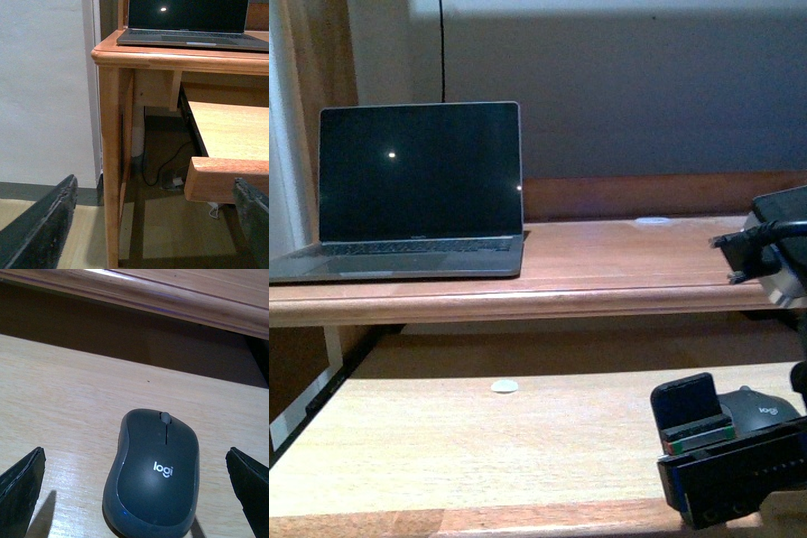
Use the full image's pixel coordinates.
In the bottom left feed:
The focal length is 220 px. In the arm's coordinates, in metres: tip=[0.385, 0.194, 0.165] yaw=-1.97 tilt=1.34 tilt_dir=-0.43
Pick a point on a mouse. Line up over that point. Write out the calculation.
Mouse: at (155, 476)
Where the gripper would land: (120, 488)
Gap right in the image ≈ 0.018 m
Gap up in the image ≈ 0.006 m
Image right, in the arm's axes = (cos(yaw), sin(yaw)) = (cos(-1.97), sin(-1.97)) = (-0.389, -0.921)
Image up, in the arm's axes = (-sin(yaw), cos(yaw)) = (0.921, -0.389)
Move = gap right * image right + gap up * image up = 0.018 * (-0.389, -0.921) + 0.006 * (0.921, -0.389) = (-0.001, -0.019) m
Target = tip + move = (0.385, 0.194) + (-0.001, -0.019) = (0.384, 0.175) m
Length of the move = sqrt((-0.001)^2 + (-0.019)^2) = 0.019 m
Lined up to begin with (within 0.02 m)? 0.019 < 0.02, so yes
